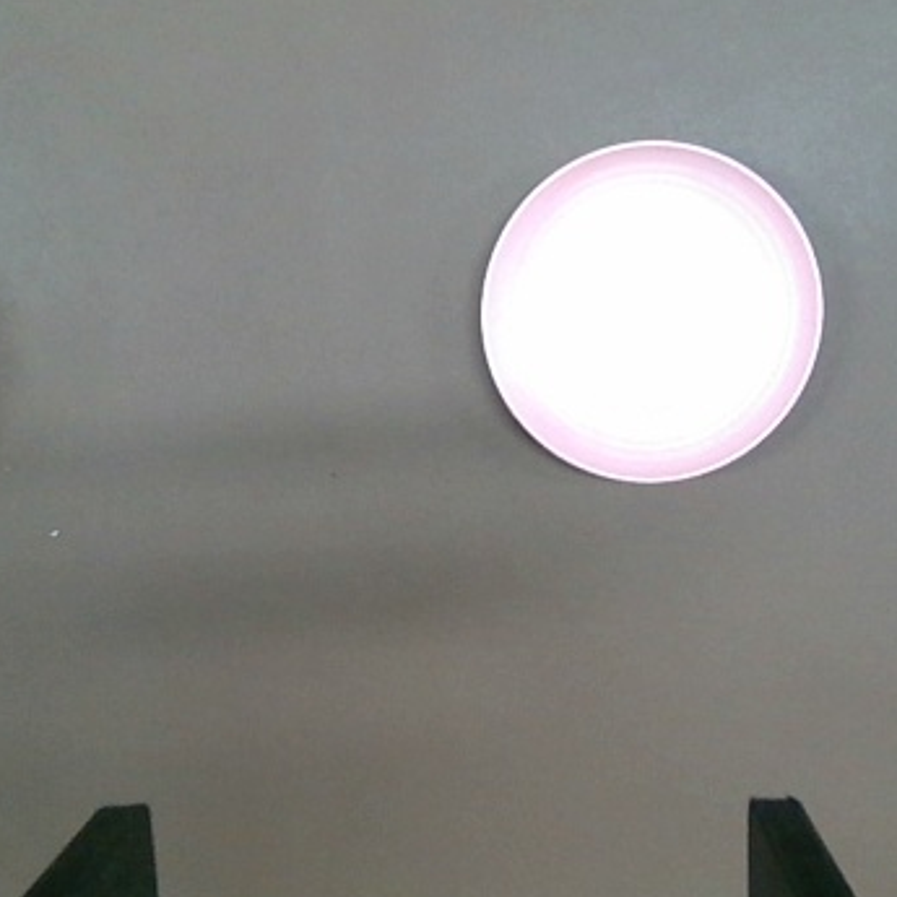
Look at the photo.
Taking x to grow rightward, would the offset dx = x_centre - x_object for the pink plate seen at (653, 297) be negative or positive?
negative
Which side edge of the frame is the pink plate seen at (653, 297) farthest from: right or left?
left
